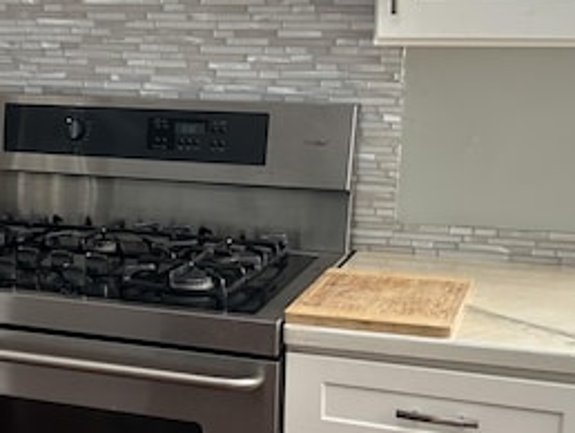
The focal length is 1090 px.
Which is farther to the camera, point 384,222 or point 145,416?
point 384,222

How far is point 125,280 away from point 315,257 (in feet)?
1.61

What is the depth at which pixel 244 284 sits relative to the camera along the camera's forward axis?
77.9 inches

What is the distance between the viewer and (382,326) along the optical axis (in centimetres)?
178

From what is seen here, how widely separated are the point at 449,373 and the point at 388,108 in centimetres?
72

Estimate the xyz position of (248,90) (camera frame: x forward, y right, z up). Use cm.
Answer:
(237, -9, 27)

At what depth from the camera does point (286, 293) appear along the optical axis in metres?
1.97

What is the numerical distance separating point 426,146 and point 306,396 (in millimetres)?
693

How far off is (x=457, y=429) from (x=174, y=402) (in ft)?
1.57

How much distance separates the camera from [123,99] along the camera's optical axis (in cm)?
242

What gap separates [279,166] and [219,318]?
57 centimetres

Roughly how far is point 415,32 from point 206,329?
0.64m

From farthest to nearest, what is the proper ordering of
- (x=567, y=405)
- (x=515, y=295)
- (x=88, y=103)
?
(x=88, y=103) → (x=515, y=295) → (x=567, y=405)

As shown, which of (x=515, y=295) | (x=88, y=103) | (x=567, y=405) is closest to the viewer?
(x=567, y=405)

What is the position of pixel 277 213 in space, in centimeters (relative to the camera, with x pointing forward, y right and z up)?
(235, -2, 1)

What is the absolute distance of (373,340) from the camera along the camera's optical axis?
1.79m

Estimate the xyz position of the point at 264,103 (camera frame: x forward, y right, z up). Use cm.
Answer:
(232, -5, 23)

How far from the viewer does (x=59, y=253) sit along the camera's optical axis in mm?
2149

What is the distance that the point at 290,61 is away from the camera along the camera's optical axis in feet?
7.67

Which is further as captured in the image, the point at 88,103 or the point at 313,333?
the point at 88,103

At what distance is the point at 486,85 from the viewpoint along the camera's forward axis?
227 centimetres

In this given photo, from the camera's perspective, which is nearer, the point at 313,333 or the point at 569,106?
the point at 313,333

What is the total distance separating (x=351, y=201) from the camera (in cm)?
232
